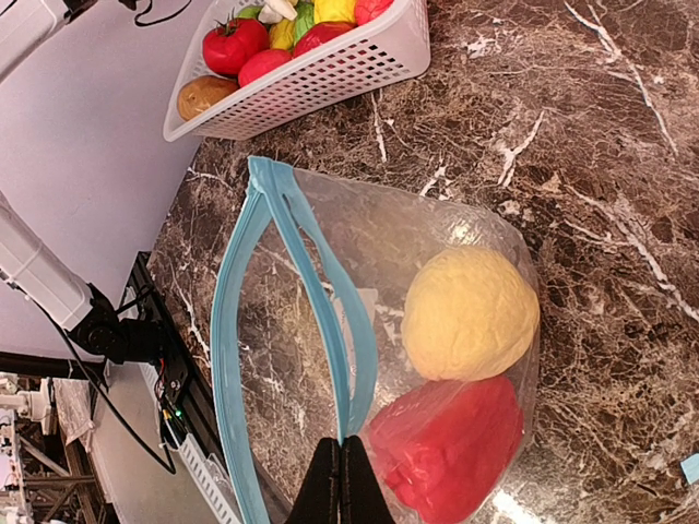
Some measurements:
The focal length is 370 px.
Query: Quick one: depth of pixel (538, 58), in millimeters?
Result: 246 mm from the camera.
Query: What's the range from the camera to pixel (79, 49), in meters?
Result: Roughly 0.396 m from the viewpoint.
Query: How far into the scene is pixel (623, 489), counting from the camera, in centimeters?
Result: The depth is 15.7 cm.
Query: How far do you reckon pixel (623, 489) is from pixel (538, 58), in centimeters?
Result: About 32.3 cm, straight-line.
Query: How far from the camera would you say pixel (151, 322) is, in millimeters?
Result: It's roughly 492 mm from the lens.
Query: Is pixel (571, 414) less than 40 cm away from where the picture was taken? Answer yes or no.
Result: yes
